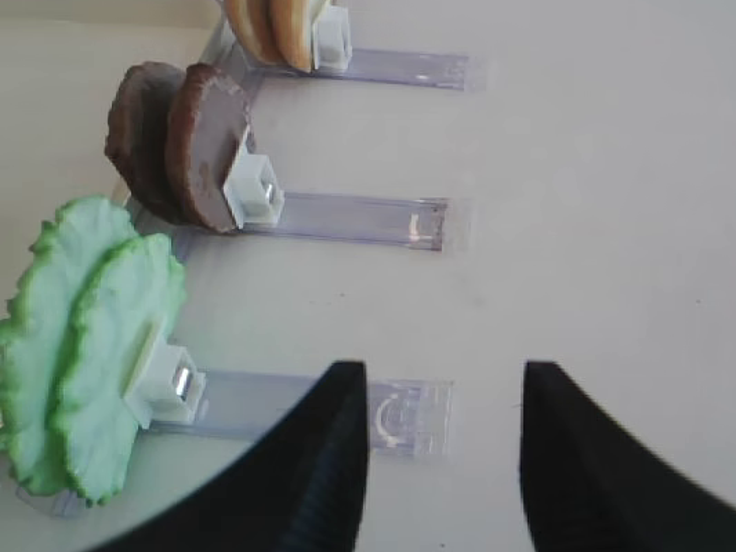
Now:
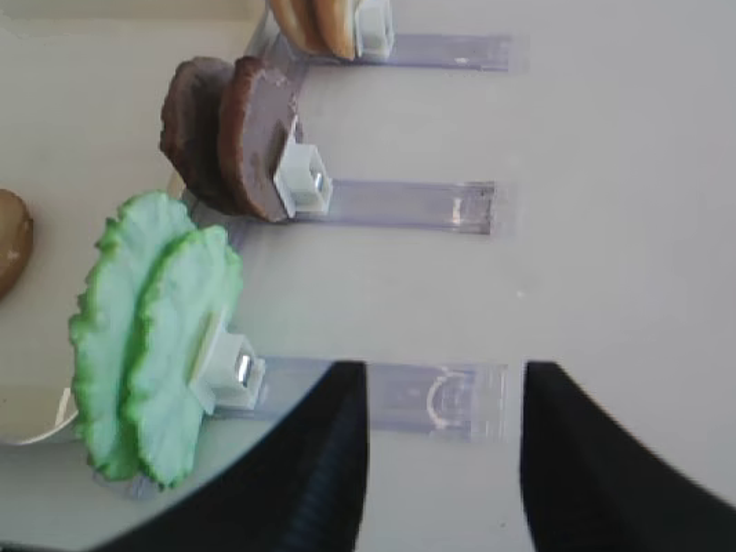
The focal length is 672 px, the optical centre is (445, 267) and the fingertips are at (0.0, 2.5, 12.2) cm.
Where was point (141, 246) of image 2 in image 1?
[78, 250]
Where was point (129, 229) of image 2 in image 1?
[66, 233]
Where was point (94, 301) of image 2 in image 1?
[25, 306]
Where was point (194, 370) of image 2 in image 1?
[129, 382]
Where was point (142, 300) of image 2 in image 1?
[77, 306]
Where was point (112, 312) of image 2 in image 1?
[44, 318]
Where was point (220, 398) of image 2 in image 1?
[156, 411]
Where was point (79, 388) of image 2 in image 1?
[4, 396]
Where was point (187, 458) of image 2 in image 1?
[118, 474]
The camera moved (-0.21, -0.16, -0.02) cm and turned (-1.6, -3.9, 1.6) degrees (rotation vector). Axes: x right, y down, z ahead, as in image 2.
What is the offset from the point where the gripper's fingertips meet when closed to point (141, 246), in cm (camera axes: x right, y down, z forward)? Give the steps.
Match in image 1: (78, 250)
Lens distortion: small
Without the rotation = (78, 250) rotated by (1.6, 3.9, -1.6) degrees = (134, 241)
Parallax in x = 134 - 141 = -7 px, too small to triangulate
Estimated depth ≈ 26.3 cm
Right of the camera = (x - centre x) · depth / focal length = (141 - 445) · 26.3 / 672 = -11.9 cm
Down from the camera = (y - centre y) · depth / focal length = (246 - 267) · 26.3 / 672 = -0.8 cm
From the fingertips = (right, down, depth) - fingertips = (-11.9, -0.8, 26.3) - (0.0, 2.5, 12.2) = (-11.9, -3.3, 14.1) cm
If I closed now, would that point be between the fingertips? no
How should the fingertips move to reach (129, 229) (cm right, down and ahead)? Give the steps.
Match in image 1: (66, 233)
Lens distortion: small
Without the rotation = (66, 233) rotated by (1.6, 3.9, -1.6) degrees = (123, 225)
Parallax in x = 123 - 129 = -6 px, too small to triangulate
Estimated depth ≈ 25.6 cm
Right of the camera = (x - centre x) · depth / focal length = (129 - 445) · 25.6 / 672 = -12.0 cm
Down from the camera = (y - centre y) · depth / focal length = (229 - 267) · 25.6 / 672 = -1.4 cm
From the fingertips = (right, down, depth) - fingertips = (-12.0, -1.4, 25.6) - (0.0, 2.5, 12.2) = (-12.0, -3.9, 13.4) cm
If I closed now, would that point be between the fingertips? no
